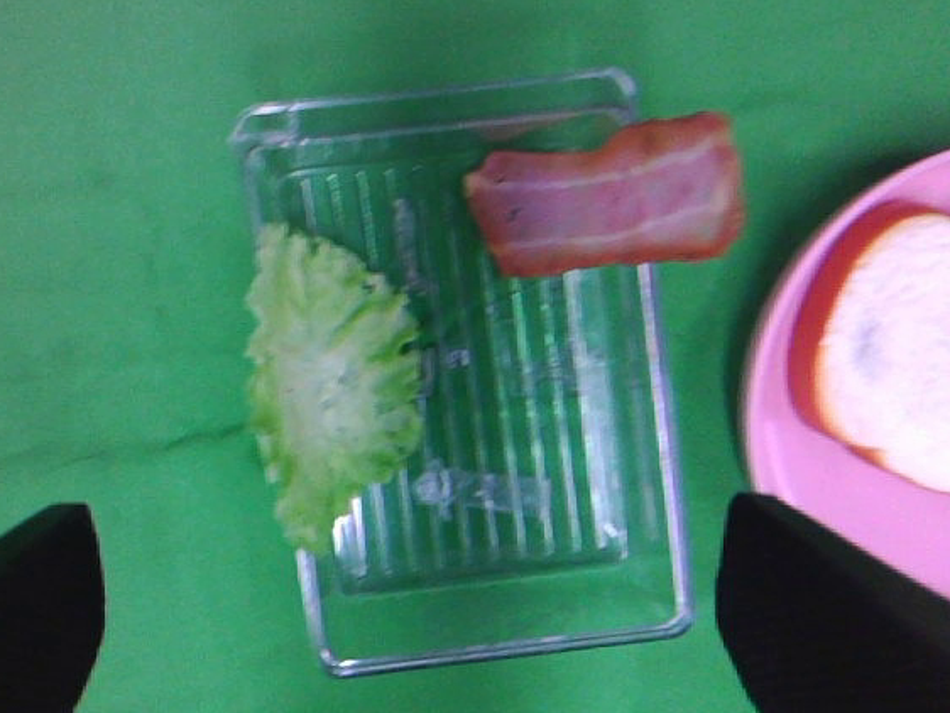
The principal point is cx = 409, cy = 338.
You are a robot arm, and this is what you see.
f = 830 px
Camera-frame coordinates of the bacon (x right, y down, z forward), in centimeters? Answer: (7.6, -4.4, 25.9)
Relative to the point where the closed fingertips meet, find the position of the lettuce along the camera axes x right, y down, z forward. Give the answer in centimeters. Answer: (-2.8, -1.6, 19.7)
